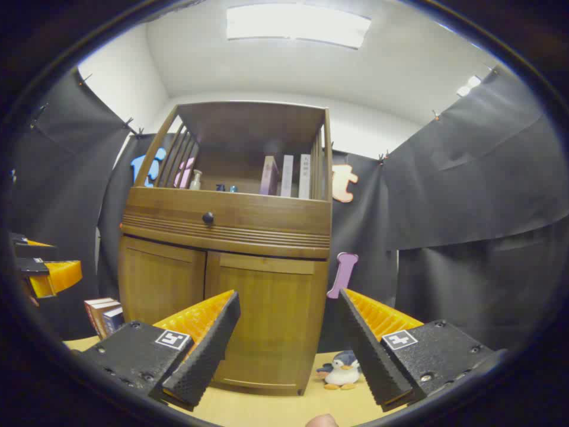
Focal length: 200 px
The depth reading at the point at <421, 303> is 61.6 centimetres.
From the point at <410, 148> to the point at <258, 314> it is 126.2 centimetres.
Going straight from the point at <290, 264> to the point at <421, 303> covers 74.6 centimetres.
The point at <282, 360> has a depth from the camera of 32.9 centimetres.
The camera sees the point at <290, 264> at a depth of 40.1 centimetres.
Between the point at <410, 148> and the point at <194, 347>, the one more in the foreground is the point at <194, 347>.
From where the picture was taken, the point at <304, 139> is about 80.2 centimetres away.
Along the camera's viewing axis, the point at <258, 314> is 36.4 centimetres out.
